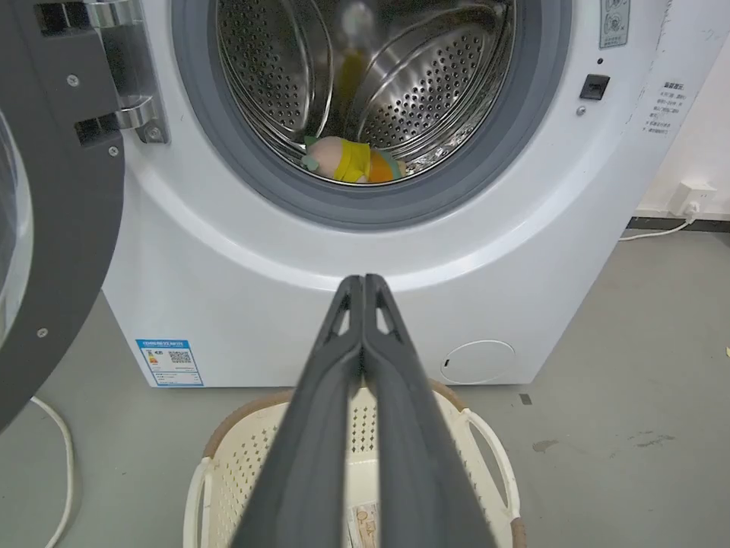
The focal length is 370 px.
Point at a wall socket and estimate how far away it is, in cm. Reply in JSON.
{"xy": [696, 191], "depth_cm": 99.9}
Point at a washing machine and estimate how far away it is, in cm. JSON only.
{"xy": [104, 122], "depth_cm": 29.1}
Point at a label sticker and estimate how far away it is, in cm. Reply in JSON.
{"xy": [168, 355], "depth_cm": 51.6}
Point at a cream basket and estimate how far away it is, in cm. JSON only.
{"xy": [222, 482], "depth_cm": 39.7}
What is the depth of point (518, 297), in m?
0.48
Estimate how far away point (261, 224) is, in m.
0.42
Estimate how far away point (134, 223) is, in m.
0.38
